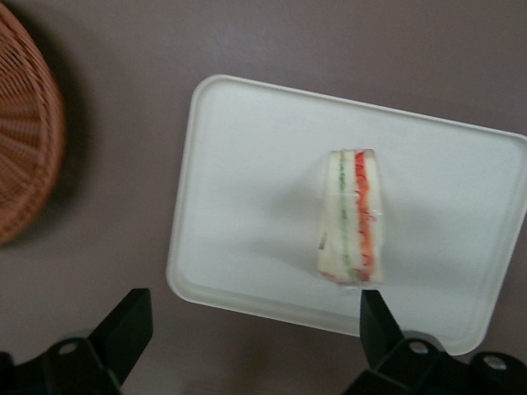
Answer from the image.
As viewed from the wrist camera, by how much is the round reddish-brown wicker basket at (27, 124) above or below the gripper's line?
Should be 75 millimetres up.
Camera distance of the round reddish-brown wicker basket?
I'd estimate 391 millimetres.
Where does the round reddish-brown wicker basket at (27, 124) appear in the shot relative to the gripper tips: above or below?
In the shot, the round reddish-brown wicker basket at (27, 124) is above the gripper tips.
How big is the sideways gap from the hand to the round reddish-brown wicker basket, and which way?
Something like 272 millimetres left.
